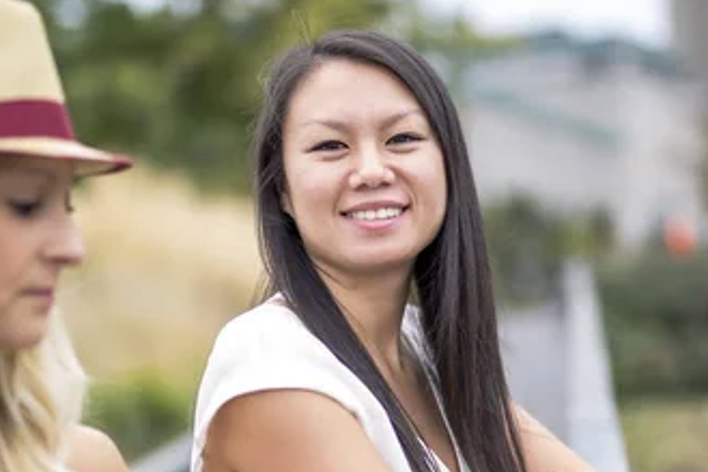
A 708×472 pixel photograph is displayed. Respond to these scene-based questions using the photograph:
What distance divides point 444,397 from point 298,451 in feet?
1.79

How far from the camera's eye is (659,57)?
63454 millimetres

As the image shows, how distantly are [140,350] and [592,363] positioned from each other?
11.1 ft

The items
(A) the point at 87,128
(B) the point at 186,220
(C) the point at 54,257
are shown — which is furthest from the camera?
(A) the point at 87,128

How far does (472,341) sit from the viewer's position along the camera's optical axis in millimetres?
2668

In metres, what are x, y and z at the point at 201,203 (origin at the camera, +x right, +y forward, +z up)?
(-1.57, 16.79, 0.33)

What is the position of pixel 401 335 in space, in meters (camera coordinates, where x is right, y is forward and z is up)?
(0.08, 2.72, -0.17)

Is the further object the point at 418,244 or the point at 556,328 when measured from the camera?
the point at 556,328

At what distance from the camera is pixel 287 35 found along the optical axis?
774 inches

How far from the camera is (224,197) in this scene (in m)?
18.4

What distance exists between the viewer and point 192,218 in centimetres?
1563

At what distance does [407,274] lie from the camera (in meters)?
2.64

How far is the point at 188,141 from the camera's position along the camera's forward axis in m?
22.5

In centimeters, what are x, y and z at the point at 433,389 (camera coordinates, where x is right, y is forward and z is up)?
(13, 269, -25)

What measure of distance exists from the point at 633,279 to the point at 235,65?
7.26 m

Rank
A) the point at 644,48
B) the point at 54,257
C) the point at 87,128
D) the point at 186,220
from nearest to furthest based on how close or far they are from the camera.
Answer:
the point at 54,257 < the point at 186,220 < the point at 87,128 < the point at 644,48

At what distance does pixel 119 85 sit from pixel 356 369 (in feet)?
61.7

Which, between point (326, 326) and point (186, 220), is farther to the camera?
point (186, 220)

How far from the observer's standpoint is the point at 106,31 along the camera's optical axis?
75.5 ft

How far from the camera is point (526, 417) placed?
2.89m

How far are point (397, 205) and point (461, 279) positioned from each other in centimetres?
23

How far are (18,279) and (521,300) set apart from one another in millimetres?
28731

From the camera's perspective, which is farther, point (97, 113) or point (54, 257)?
point (97, 113)
